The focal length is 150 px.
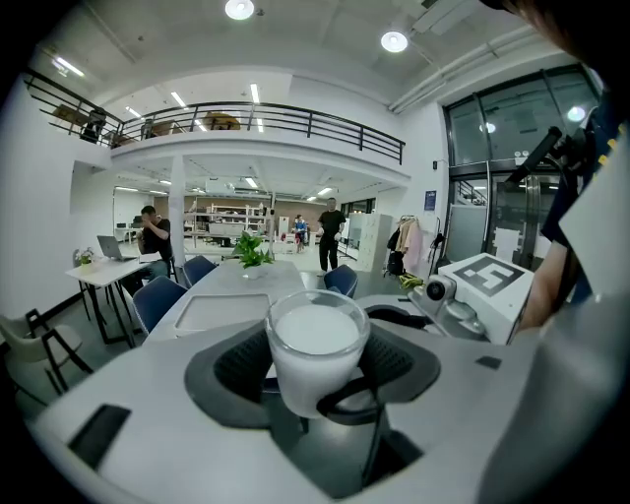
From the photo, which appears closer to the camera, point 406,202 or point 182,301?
point 182,301

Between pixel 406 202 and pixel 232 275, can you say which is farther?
pixel 406 202

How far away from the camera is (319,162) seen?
287.7 centimetres

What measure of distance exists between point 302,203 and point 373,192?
113.13 inches

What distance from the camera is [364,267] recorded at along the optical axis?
15.323 feet

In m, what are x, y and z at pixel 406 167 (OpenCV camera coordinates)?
(2.457, -2.185, 3.361)

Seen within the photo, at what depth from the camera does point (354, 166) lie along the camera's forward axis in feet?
10.113

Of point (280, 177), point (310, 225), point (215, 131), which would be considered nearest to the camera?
point (215, 131)

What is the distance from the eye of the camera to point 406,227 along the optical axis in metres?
3.003

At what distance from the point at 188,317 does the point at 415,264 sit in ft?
12.895

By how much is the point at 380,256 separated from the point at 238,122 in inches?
201.83

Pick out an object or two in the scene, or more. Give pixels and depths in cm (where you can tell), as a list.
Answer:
- potted plant (253, 250)
- white tray (221, 313): 56.9 cm
- clear cup (316, 339)

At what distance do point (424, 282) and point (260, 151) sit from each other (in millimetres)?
4457

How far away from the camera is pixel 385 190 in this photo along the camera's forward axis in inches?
174.27

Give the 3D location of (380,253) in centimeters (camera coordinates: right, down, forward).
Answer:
(198.2, 14.9, 428.8)

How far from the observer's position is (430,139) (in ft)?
8.471

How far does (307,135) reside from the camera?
2.863 m

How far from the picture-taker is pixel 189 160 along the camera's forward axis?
302.4 cm
